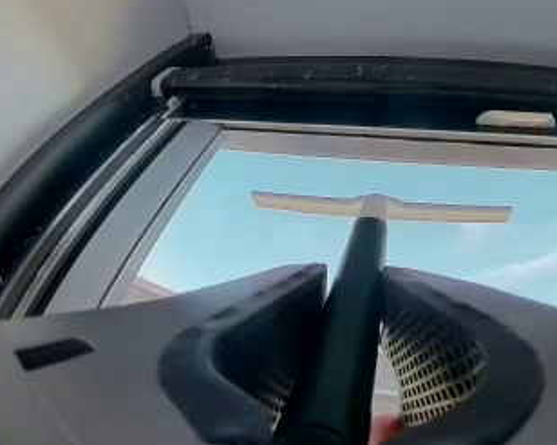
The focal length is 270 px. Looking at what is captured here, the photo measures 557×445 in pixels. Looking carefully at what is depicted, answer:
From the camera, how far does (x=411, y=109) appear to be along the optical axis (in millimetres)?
210

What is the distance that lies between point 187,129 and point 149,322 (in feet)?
1.043

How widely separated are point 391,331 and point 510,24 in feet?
1.247

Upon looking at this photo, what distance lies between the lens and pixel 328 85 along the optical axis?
0.768 ft

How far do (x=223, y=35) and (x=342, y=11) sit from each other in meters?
0.202

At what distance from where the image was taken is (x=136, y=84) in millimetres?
308

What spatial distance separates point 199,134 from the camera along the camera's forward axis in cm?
36.8

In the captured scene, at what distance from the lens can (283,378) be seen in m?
0.095

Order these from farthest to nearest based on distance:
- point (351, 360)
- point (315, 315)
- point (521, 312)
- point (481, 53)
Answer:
point (481, 53) > point (315, 315) > point (351, 360) > point (521, 312)

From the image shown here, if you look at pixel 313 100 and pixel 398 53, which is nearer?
pixel 313 100

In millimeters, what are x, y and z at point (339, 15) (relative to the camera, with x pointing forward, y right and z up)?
(284, 68, 269)

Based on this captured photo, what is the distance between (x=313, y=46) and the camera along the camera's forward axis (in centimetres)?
33.8

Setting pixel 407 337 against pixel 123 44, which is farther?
pixel 123 44

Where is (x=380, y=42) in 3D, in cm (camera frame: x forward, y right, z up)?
(29.5, 13.1, 23.9)

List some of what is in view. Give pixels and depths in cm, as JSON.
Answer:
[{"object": "squeegee", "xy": [380, 208], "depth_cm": 15.4}]

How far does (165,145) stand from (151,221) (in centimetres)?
8.9

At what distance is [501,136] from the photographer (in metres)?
0.184

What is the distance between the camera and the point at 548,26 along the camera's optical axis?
17.2cm
